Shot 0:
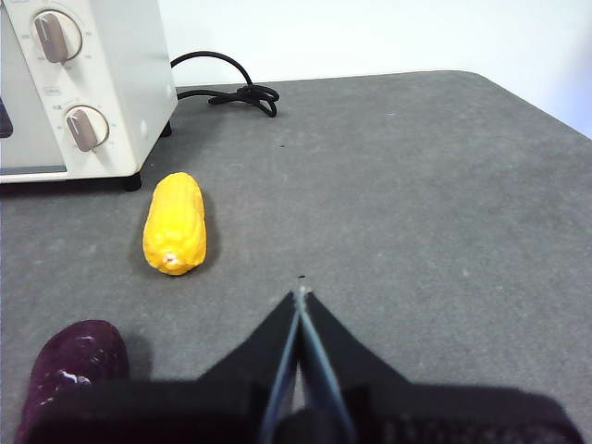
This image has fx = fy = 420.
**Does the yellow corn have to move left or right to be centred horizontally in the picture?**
Right

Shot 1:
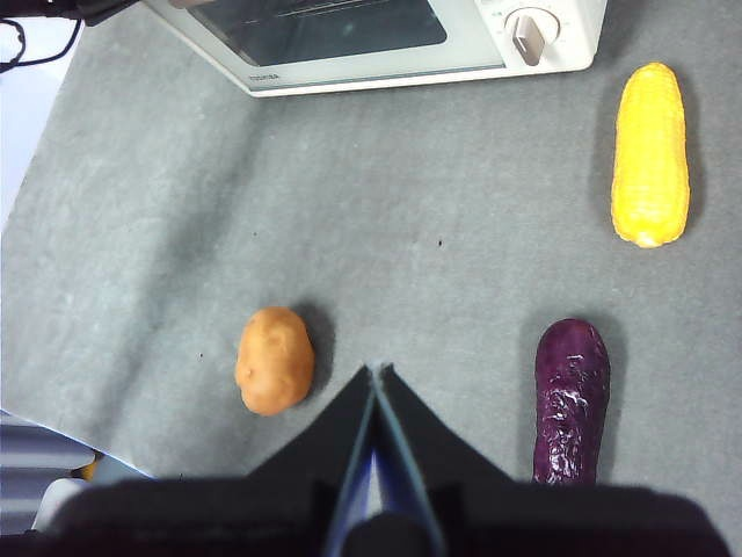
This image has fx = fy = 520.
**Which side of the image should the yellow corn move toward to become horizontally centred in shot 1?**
Left

